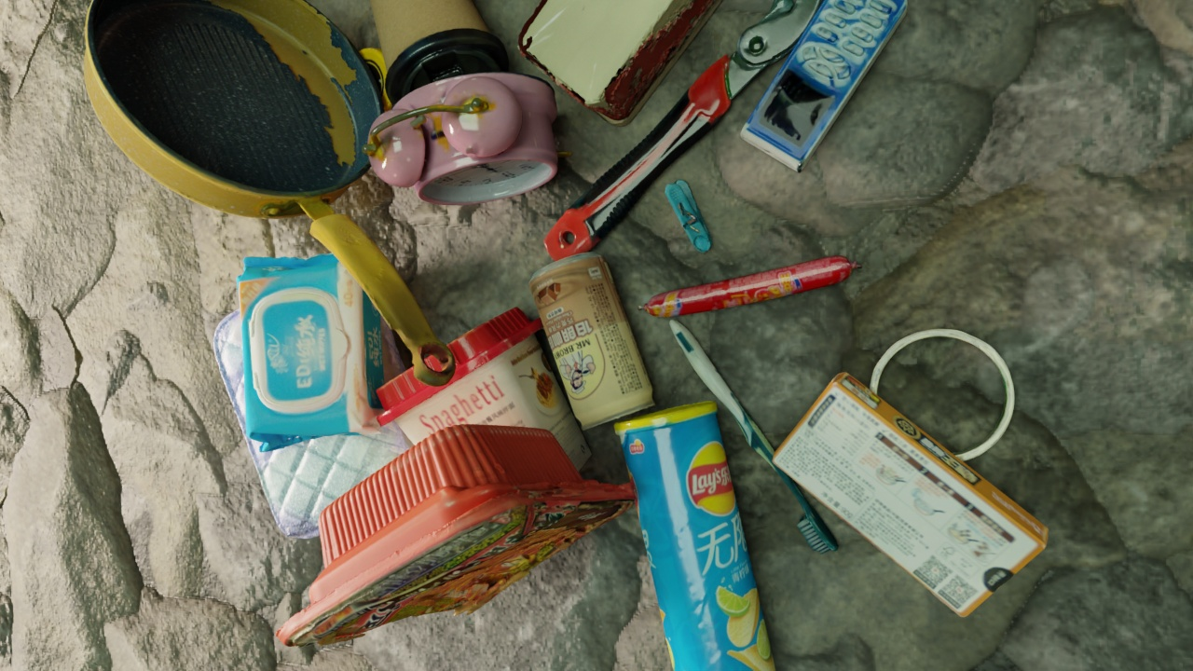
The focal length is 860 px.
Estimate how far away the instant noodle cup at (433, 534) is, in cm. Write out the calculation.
Opposite edges: (276, 638), (562, 450)
Actual span ≈ 20.3 cm
Span in pixels = √((562 − 276)² + (638 − 450)²) = 342 px
Distance from the camera = focal length × actual span / span in pixels = 860 × 20.3 / 342 = 51.0 cm
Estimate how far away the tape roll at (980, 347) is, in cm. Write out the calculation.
Opposite edges: (892, 344), (1005, 431)
Actual span ≈ 9.1 cm
Span in pixels = √((1005 − 892)² + (431 − 344)²) = 143 px
Distance from the camera = focal length × actual span / span in pixels = 860 × 9.1 / 143 = 54.7 cm
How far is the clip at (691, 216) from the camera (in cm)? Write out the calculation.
Opposite edges: (673, 182), (707, 251)
Actual span ≈ 5.3 cm
Span in pixels = √((707 − 673)² + (251 − 182)²) = 77 px
Distance from the camera = focal length × actual span / span in pixels = 860 × 5.3 / 77 = 59.2 cm
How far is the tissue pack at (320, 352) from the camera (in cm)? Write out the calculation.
Opposite edges: (312, 257), (312, 439)
Actual span ≈ 12.9 cm
Span in pixels = 439 − 257 = 182 px
Distance from the camera = focal length × actual span / span in pixels = 860 × 12.9 / 182 = 61.0 cm
